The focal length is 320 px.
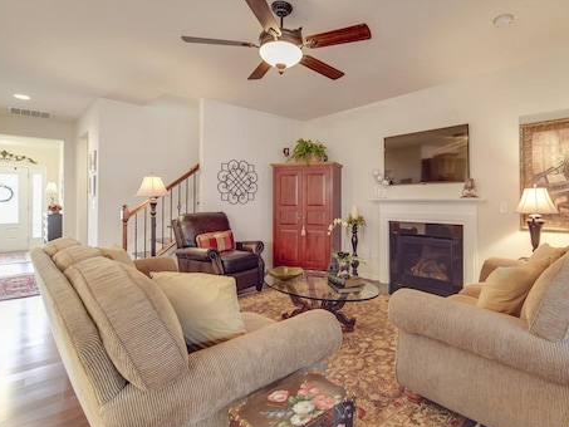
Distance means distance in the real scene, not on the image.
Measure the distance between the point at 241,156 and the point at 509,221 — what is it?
12.8 feet

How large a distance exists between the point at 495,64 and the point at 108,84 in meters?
4.67

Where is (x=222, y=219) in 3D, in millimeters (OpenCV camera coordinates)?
(-850, 64, 4860)

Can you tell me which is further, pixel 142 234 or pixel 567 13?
pixel 142 234

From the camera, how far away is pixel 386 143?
4.41 meters

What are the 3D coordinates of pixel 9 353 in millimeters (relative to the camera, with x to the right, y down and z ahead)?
(-2169, 1110, 2988)

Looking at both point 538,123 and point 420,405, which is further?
point 538,123

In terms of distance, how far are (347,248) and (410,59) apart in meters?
2.92

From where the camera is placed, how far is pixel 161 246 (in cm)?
520

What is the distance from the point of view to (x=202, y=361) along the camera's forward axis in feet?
3.96

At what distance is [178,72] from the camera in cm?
380

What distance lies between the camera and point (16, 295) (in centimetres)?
468

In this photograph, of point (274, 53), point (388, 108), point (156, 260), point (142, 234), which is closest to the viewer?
point (274, 53)

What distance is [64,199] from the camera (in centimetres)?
693

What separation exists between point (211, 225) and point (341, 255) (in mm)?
2231

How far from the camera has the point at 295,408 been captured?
44.4 inches

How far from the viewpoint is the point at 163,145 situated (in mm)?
5807

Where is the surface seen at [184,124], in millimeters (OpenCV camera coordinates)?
(-1754, -1617, 6038)

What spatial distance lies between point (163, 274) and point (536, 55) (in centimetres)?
385

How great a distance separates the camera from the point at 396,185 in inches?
171

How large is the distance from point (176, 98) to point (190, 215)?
2020 mm

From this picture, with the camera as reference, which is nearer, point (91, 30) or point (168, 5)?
point (168, 5)

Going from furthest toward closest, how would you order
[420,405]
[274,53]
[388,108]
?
[388,108] → [274,53] → [420,405]
